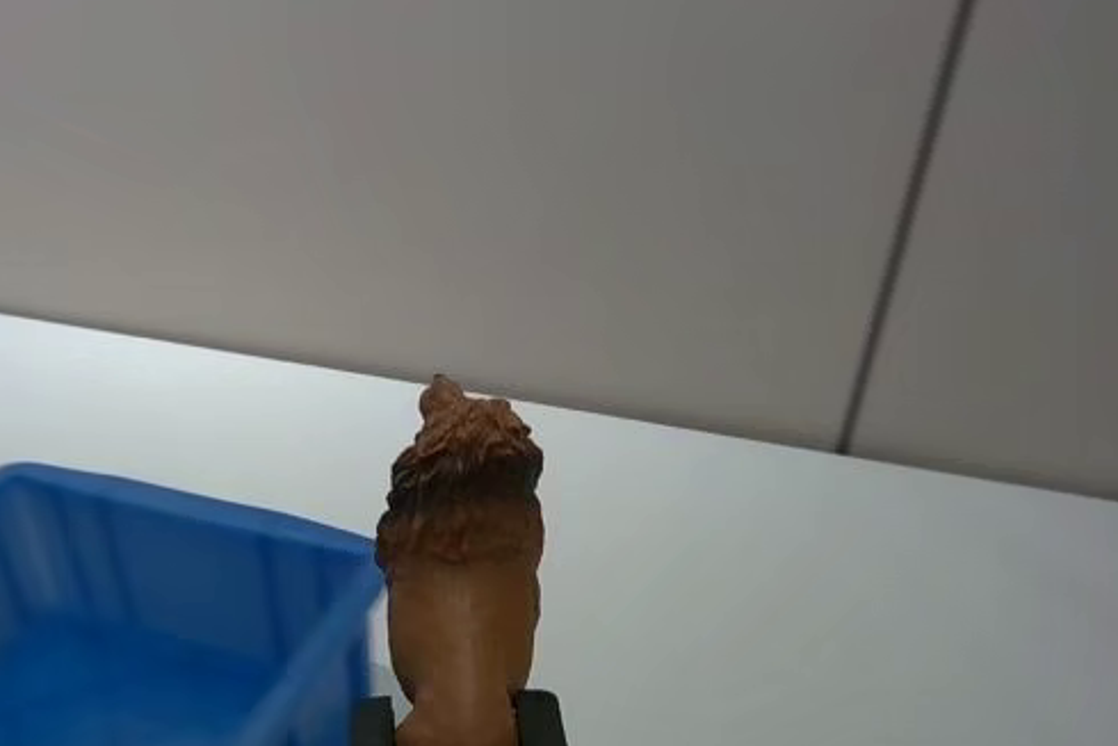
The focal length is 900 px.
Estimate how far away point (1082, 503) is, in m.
0.432
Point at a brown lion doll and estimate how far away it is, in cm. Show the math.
Location: (464, 564)
Opposite edges: (389, 642), (535, 642)
Apparent span = 535 - 389 = 146 px
Physical span: about 2.8 cm
Distance = focal length * physical span / apparent span = 900 * 2.8 / 146 = 17.3 cm
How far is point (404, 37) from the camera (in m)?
0.456
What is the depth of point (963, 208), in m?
0.405
